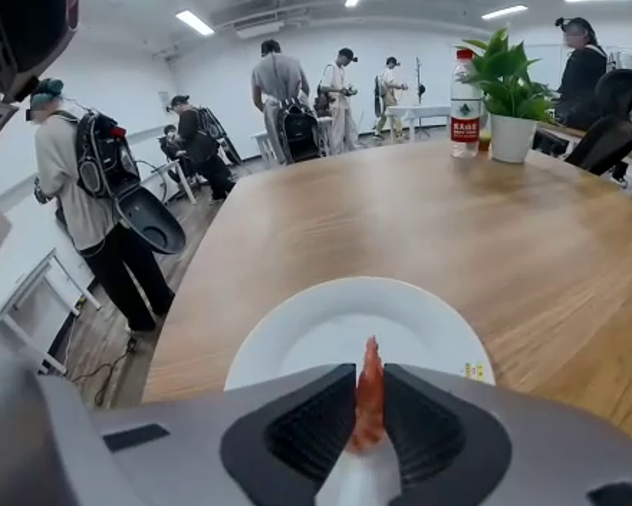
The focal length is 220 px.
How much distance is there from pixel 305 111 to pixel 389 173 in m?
1.764

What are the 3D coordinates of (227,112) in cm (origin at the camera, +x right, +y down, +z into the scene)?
(-229.8, -339.9, 484.8)

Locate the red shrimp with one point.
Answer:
[366,404]

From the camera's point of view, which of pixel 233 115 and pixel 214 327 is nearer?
pixel 214 327

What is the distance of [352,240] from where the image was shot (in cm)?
22.6

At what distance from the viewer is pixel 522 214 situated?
0.601ft

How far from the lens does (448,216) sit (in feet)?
0.715

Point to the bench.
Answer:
(593, 269)

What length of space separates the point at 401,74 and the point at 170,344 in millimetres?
6322

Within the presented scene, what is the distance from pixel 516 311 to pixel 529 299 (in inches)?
0.69

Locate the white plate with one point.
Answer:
(322,327)

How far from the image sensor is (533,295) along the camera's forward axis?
4.28 inches

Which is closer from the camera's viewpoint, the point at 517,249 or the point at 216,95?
the point at 517,249

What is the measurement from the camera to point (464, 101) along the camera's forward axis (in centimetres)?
31.9

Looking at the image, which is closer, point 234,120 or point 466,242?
point 466,242

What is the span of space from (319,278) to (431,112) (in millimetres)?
3531

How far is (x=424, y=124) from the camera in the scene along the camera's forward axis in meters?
5.154

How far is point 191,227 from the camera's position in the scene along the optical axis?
8.861ft

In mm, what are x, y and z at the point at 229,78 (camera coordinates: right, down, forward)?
(-2253, -4091, 4390)

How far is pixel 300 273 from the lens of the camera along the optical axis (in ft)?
0.672
